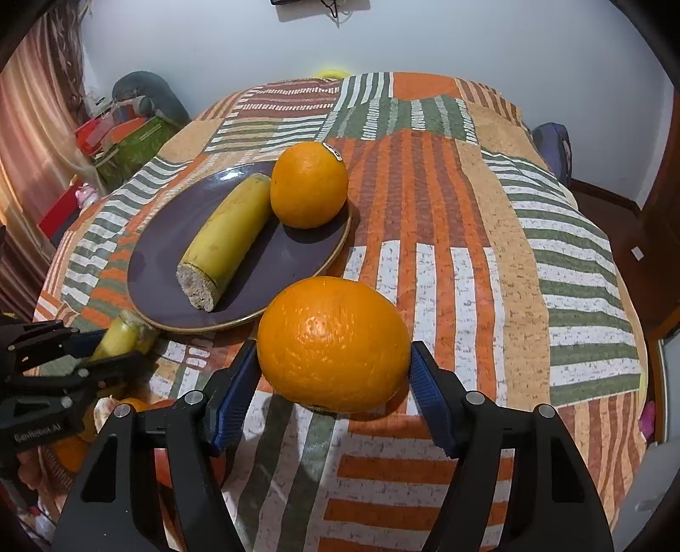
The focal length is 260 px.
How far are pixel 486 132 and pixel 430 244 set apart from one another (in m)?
0.237

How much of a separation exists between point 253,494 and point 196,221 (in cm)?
22.2

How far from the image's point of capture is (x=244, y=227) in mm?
167

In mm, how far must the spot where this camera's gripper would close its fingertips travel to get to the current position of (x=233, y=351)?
62

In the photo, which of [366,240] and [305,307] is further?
[366,240]

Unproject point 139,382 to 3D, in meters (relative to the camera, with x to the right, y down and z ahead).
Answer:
(-0.132, 0.069, 0.135)

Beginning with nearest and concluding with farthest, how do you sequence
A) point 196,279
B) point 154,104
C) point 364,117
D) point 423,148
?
1. point 196,279
2. point 423,148
3. point 364,117
4. point 154,104

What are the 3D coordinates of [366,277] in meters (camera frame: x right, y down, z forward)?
(0.021, -0.003, 0.160)

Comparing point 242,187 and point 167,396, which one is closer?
point 167,396

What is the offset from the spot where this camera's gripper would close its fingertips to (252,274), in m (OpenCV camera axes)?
(-0.055, -0.042, 0.042)

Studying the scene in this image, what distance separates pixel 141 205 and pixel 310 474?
14.88 inches

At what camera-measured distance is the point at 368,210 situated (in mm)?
198

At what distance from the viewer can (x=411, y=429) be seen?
0.359 feet

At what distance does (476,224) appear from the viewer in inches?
6.76

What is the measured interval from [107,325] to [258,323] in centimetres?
15.4

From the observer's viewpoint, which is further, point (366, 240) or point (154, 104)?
point (154, 104)

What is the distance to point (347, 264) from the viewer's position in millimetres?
170

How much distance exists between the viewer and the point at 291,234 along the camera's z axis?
0.618ft

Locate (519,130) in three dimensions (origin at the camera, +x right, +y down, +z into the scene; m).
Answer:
(0.294, -0.239, 0.284)

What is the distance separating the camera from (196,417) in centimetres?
6.4

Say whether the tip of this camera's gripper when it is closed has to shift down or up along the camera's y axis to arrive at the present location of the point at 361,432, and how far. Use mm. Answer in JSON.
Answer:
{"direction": "down", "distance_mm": 38}

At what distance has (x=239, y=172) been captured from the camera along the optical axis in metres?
0.244

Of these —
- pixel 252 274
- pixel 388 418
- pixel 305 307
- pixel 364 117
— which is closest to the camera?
pixel 305 307

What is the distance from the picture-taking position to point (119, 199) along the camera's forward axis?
27.8cm

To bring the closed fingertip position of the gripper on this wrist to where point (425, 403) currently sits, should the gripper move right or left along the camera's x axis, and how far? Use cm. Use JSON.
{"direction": "right", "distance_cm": 3.2}

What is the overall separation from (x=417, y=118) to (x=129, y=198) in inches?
16.36

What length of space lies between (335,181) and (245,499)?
0.191 m
